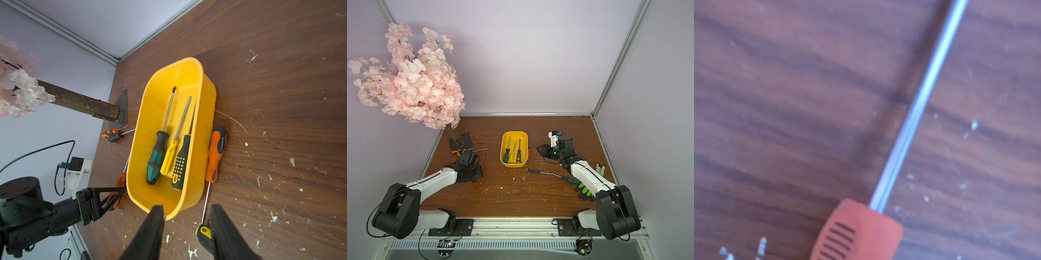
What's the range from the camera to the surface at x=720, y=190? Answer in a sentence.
Measured from the camera, the surface at x=720, y=190 is 8.6 cm away.

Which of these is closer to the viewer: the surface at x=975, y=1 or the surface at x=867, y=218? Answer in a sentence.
Of the surface at x=975, y=1 and the surface at x=867, y=218, the one in front from the camera's view is the surface at x=867, y=218.

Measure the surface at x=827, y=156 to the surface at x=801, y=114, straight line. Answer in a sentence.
The surface at x=801, y=114 lies at a distance from the surface at x=827, y=156 of about 1.5 cm.

